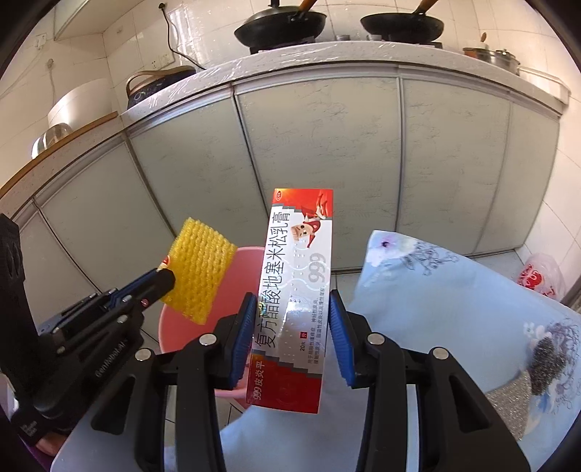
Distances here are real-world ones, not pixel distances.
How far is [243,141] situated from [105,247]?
1.558 ft

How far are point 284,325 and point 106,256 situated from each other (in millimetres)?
603

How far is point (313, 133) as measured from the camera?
49.8 centimetres

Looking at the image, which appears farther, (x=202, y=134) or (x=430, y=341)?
(x=202, y=134)

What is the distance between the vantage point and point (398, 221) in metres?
0.646

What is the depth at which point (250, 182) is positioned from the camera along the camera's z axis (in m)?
0.605

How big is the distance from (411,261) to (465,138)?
478mm

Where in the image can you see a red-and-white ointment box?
(294, 291)

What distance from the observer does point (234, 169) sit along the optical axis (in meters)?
0.580

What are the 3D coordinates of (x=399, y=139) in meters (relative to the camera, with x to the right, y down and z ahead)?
(0.276, -0.254, 0.478)

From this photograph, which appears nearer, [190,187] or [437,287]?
[437,287]

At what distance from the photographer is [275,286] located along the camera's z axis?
0.393ft

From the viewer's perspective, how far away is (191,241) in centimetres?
17.6

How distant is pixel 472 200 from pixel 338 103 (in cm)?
53.6

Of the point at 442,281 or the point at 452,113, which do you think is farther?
the point at 452,113

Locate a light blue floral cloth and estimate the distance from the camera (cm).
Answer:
(454, 291), 22.0 cm

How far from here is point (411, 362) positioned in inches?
2.51

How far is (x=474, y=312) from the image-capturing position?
0.191m

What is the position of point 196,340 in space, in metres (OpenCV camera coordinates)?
(-0.037, 0.039, 0.075)
